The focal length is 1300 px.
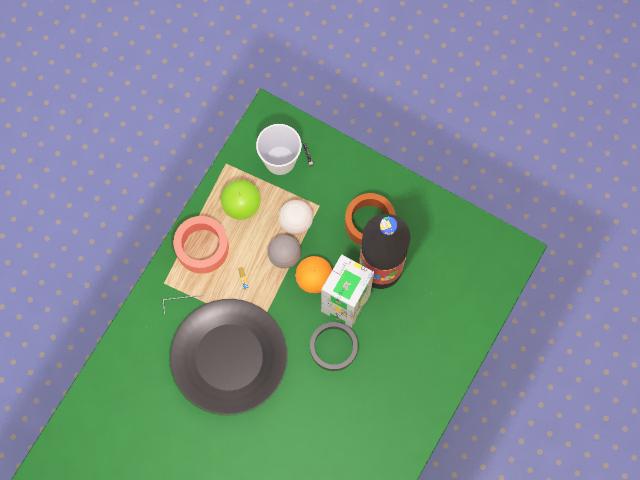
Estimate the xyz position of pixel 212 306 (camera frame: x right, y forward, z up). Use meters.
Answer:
(-0.212, 2.577, -0.131)

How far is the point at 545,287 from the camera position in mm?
3232

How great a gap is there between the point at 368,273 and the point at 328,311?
17.7 cm

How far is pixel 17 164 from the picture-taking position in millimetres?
3314

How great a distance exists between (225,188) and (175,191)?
2.360ft

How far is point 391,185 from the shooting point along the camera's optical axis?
2.662 meters

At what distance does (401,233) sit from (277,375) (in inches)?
15.89

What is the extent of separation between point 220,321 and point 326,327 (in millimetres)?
211

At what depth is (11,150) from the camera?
3.324m

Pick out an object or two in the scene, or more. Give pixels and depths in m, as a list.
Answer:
- plate (228,356): 2.562 m

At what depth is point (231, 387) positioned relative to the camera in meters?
2.546

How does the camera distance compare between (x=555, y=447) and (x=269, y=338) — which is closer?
(x=269, y=338)

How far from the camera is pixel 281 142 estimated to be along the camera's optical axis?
2.662m

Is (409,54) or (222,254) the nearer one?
(222,254)

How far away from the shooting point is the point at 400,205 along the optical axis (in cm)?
265.1

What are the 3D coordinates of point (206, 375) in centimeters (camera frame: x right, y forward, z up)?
(-22.2, 255.2, -26.5)

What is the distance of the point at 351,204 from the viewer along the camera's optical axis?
8.532ft
